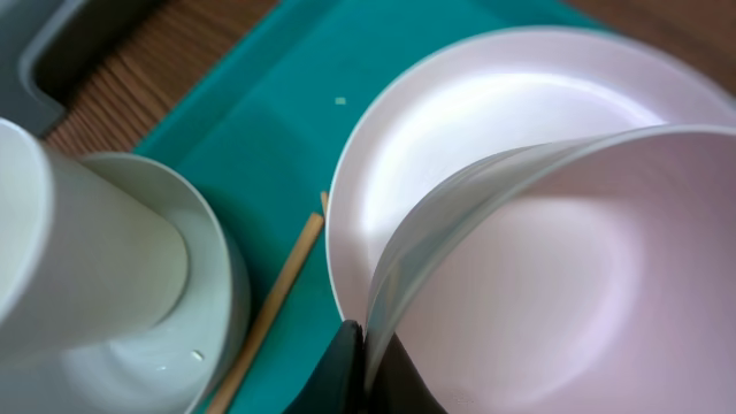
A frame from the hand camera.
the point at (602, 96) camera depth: 7 inches
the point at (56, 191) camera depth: 4 inches
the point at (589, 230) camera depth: 5 inches
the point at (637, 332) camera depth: 5 inches
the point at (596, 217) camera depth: 5 inches
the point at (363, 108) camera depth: 8 inches
